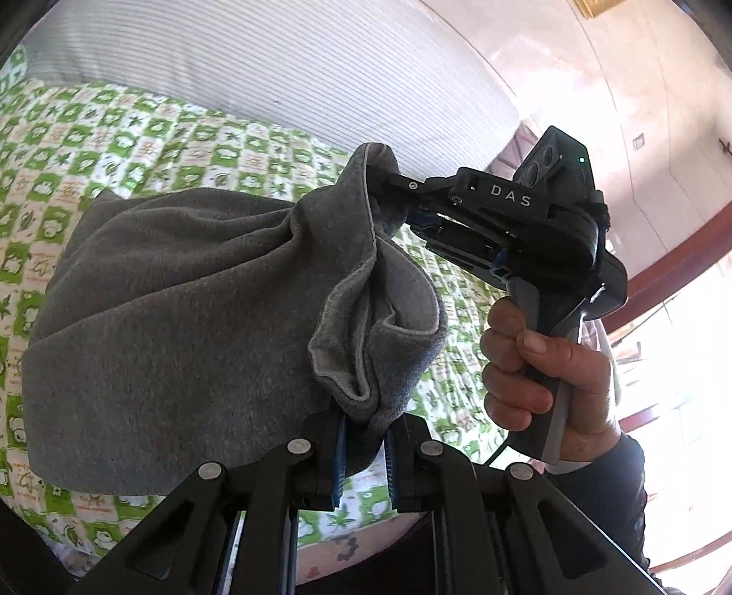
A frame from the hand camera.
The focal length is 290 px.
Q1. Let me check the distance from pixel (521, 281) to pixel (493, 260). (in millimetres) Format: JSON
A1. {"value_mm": 19}

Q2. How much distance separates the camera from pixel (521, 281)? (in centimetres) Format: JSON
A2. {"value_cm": 14.5}

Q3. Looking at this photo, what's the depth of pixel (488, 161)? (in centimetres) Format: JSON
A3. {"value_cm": 70.4}

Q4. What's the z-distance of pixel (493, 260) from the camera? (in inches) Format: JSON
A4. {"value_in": 6.0}

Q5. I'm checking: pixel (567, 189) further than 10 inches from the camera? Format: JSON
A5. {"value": false}

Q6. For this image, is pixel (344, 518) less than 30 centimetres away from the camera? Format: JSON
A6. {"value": true}

